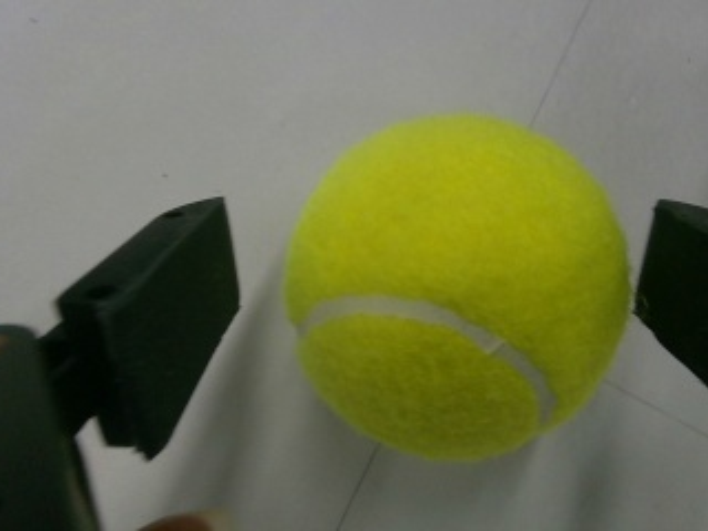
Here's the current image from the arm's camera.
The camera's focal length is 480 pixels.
Compute the depth of the yellow-green tennis ball in camera coordinates. Write numbers in words. -> seven centimetres
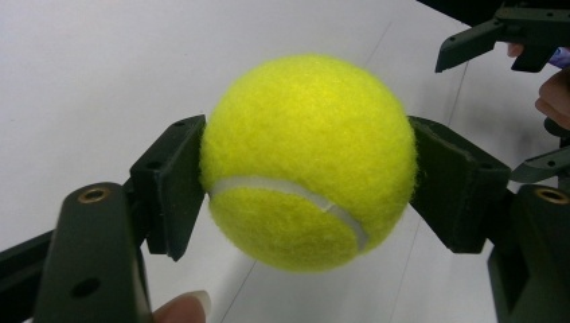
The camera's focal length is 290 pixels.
Compute the depth of the yellow-green tennis ball in camera coordinates. Write numbers in words. -> six centimetres
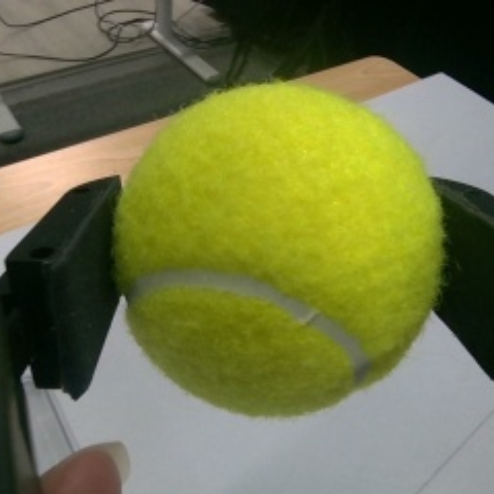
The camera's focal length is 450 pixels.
Compute the depth of the yellow-green tennis ball in camera coordinates. Write numbers in words. -> six centimetres
